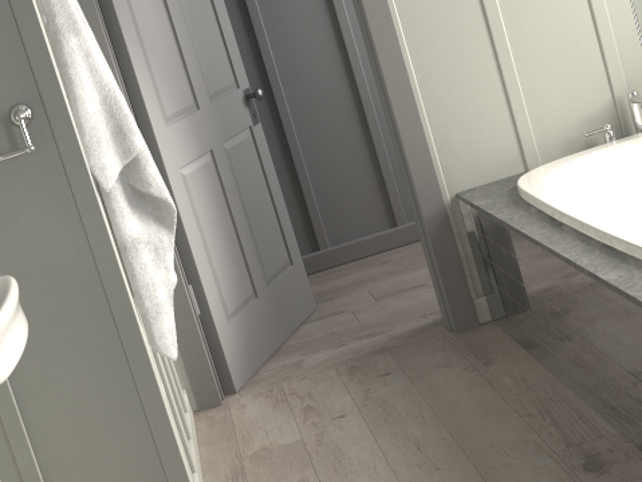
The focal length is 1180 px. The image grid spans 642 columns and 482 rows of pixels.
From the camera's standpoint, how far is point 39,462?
3029mm

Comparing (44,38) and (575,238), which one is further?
(575,238)

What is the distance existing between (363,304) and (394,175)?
0.85 metres

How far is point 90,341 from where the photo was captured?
299 cm

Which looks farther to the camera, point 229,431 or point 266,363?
point 266,363

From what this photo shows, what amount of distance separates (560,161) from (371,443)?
1.16 m

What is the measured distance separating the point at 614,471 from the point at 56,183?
1510 millimetres

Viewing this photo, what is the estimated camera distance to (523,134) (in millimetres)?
4111

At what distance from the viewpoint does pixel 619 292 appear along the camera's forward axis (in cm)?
281

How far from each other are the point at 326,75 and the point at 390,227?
0.75m

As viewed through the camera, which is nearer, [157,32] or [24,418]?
[24,418]

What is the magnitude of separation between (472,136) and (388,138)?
1.32 meters

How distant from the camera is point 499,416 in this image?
3455mm

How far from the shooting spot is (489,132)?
410 cm

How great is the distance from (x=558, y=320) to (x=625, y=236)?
43cm

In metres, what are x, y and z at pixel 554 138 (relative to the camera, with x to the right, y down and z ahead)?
(0.77, -0.35, 4.14)

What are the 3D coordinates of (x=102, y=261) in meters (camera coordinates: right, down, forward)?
(-0.55, 0.05, 2.95)

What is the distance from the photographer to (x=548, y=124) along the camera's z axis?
4.13 metres

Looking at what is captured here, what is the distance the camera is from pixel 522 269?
3598mm

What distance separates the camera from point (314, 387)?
4.05 m

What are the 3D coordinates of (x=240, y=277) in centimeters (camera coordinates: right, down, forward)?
(-29, 13, 436)

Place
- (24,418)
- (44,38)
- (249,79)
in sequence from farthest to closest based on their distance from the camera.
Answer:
(249,79) → (24,418) → (44,38)

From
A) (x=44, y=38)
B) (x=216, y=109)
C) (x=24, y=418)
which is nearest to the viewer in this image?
(x=44, y=38)
